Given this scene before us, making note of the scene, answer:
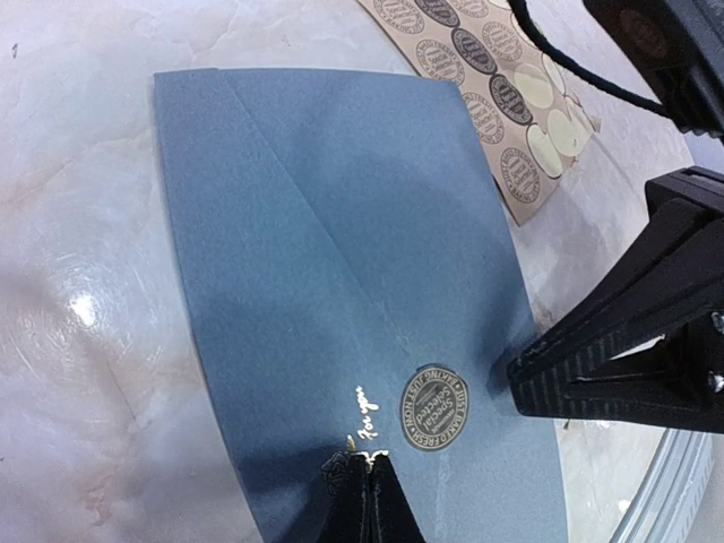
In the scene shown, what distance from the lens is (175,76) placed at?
0.309 ft

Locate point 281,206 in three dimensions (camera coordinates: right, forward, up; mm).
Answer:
(-21, 101, 17)

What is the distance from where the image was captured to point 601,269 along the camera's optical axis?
174 mm

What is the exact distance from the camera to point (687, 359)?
0.307 feet

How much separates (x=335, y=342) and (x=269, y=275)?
2.4 cm

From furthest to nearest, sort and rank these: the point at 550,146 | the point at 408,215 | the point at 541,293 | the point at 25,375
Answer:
1. the point at 550,146
2. the point at 541,293
3. the point at 408,215
4. the point at 25,375

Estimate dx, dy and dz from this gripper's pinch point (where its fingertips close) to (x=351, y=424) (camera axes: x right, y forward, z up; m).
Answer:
(-0.004, 0.004, 0.011)

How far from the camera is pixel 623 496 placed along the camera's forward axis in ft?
0.52

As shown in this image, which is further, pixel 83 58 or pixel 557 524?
pixel 557 524

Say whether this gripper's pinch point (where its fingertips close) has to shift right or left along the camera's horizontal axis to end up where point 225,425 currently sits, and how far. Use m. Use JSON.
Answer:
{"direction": "left", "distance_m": 0.033}

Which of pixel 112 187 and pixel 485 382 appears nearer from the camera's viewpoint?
pixel 112 187

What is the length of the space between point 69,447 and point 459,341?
0.11m

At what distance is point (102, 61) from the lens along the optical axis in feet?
0.28

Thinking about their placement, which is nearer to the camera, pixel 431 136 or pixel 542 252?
pixel 431 136

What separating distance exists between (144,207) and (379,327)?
68mm

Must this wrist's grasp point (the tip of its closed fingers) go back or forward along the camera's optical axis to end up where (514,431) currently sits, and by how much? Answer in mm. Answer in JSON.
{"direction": "forward", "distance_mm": 30}

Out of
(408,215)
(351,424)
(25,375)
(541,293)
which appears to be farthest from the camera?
(541,293)

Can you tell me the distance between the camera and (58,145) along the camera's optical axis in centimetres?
7.6

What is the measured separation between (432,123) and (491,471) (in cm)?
12.1

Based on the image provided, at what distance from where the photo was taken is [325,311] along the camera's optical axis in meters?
0.10

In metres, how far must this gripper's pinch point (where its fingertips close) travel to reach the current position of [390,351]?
0.03

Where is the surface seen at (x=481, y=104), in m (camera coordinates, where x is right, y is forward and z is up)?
(0.049, 0.150, 0.069)

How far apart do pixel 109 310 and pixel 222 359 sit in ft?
0.10

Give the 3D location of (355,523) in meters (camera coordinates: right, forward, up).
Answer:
(-0.001, 0.064, -0.046)

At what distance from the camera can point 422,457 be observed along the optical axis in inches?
4.16

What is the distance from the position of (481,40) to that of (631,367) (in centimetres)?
15.5

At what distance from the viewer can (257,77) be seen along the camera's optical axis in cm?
10.5
